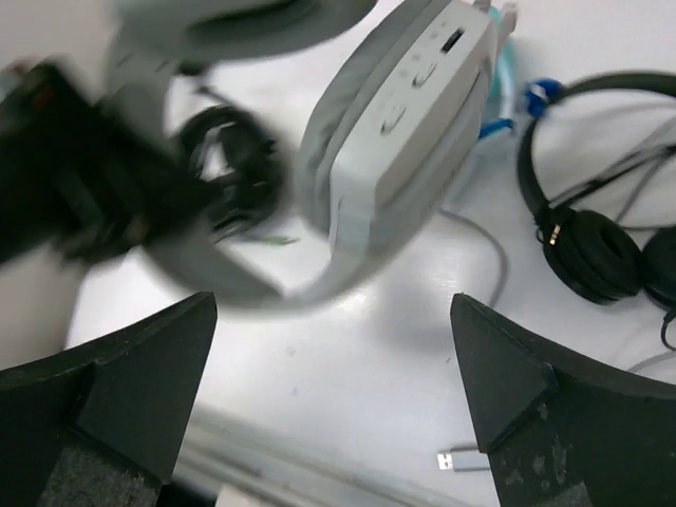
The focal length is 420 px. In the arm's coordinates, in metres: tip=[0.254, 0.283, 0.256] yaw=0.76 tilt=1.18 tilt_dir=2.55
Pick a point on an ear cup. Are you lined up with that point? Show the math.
Ear cup: at (658, 256)
Spot straight below the gripper: (475, 337)
Error right in the image ≈ 0.132 m
Error up in the image ≈ 0.047 m
Image right, in the arm's axes = (cos(yaw), sin(yaw)) = (cos(0.76), sin(0.76)) = (0.725, 0.689)
Image up, in the arm's axes = (-sin(yaw), cos(yaw)) = (-0.689, 0.725)
Move = error right · image right + error up · image up = 0.132 · (0.725, 0.689) + 0.047 · (-0.689, 0.725) = (0.063, 0.125) m
Target = tip + move = (0.254, 0.283) + (0.063, 0.125) = (0.317, 0.408) m
Distance to move = √(0.063² + 0.125²) = 0.140 m
Lined up (within 0.02 m)? 0.140 ≥ 0.02, so no
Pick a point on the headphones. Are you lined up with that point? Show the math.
Headphones: at (593, 254)
Spot straight below the gripper: (475, 337)
Error right in the image ≈ 0.093 m
Error up in the image ≈ 0.048 m
Image right, in the arm's axes = (cos(yaw), sin(yaw)) = (cos(0.76), sin(0.76)) = (0.725, 0.689)
Image up, in the arm's axes = (-sin(yaw), cos(yaw)) = (-0.689, 0.725)
Move = error right · image right + error up · image up = 0.093 · (0.725, 0.689) + 0.048 · (-0.689, 0.725) = (0.034, 0.099) m
Target = tip + move = (0.254, 0.283) + (0.034, 0.099) = (0.288, 0.382) m
Distance to move = √(0.034² + 0.099²) = 0.105 m
Lined up (within 0.02 m)? 0.105 ≥ 0.02, so no
